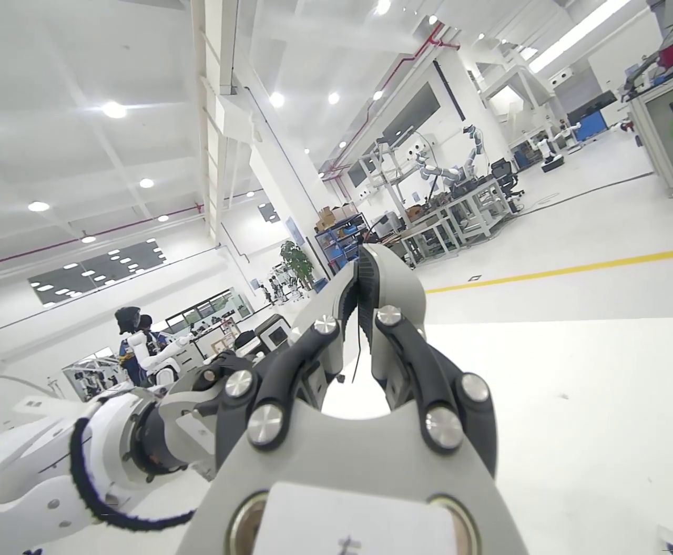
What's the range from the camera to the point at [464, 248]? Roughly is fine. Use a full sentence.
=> Seen from the camera, the point at [464, 248] lies at a depth of 3.9 m.
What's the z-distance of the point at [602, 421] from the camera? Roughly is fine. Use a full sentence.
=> From the viewpoint of this photo, the point at [602, 421] is 0.3 m away.
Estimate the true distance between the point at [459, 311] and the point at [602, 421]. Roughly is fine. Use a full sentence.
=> A string stretched from the point at [459, 311] to the point at [602, 421] would measure 2.0 m.
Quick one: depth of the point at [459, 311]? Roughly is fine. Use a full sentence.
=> From the lens, the point at [459, 311] is about 2.1 m away.
